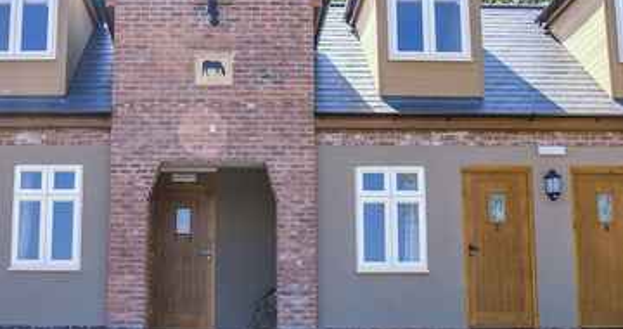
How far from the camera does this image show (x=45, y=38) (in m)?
12.5

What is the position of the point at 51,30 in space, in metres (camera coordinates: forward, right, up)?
(12.47, -4.05, 2.08)

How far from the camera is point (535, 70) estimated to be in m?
14.1

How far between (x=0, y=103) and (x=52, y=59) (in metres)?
1.03

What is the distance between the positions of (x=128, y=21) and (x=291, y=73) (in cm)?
257

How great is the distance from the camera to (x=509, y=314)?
12319 mm

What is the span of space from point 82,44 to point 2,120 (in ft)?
8.22

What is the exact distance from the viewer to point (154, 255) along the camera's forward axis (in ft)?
42.8

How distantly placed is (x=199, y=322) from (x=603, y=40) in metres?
7.83

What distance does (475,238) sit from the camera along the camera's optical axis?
487 inches

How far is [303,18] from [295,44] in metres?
0.45

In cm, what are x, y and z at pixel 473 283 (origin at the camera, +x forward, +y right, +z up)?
(1228, 231, -170)

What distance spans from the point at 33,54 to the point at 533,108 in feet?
25.1

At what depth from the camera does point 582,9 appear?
14363 millimetres

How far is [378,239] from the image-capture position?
12.2 metres

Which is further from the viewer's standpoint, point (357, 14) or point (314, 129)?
point (357, 14)

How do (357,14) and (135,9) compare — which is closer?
(135,9)

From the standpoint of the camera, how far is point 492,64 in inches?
556

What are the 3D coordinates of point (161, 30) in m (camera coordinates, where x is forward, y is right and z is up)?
(12.16, -2.24, 2.01)

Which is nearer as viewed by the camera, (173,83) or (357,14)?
(173,83)

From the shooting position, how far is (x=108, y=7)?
12.3 metres
